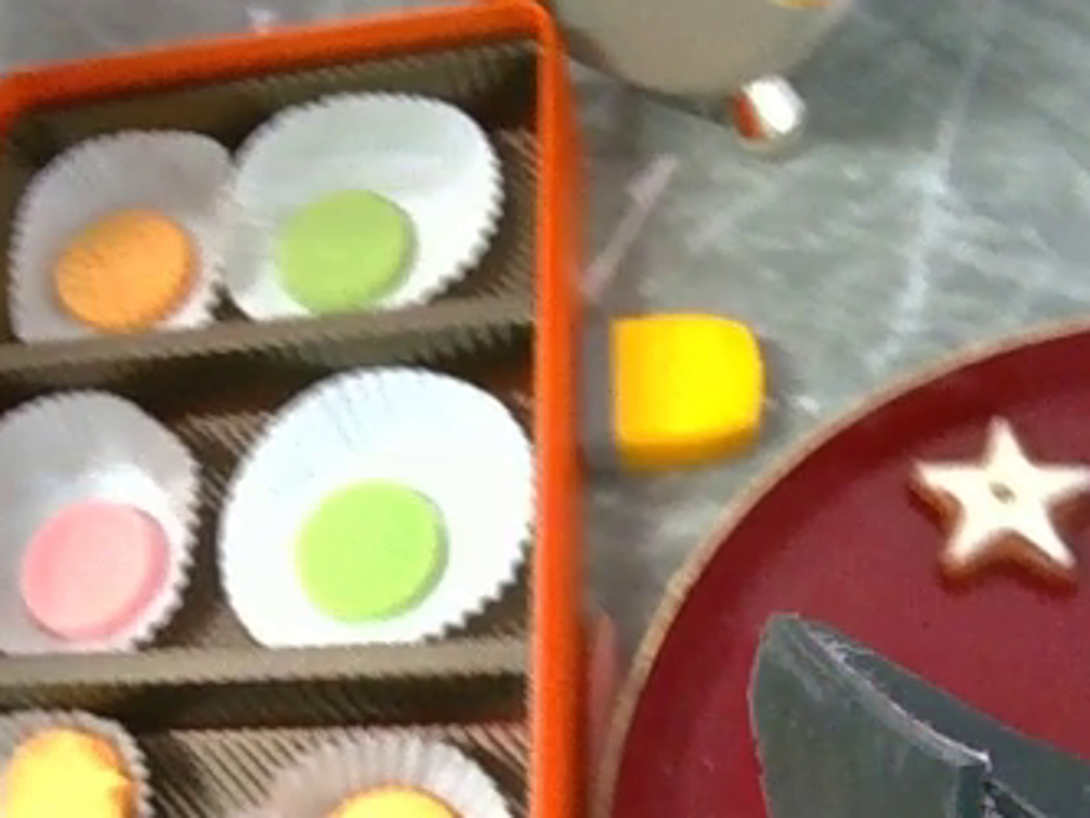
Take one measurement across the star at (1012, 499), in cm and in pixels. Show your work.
Real size ~ 4.0 cm
Endpoints: (917, 496), (1077, 502)
Size in the image = sqrt((1077 - 917)**2 + (502 - 496)**2) = 160 px
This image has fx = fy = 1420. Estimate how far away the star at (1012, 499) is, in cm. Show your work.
Depth = focal length * real size / size in the image = 1420 * 4.0 / 160 = 35.5 cm
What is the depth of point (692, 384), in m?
0.408
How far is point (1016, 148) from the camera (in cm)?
44.1
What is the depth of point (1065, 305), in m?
0.413
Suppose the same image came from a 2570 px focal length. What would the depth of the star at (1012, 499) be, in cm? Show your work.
Depth = focal length * real size / size in the image = 2570 * 4.0 / 160 = 64.2 cm
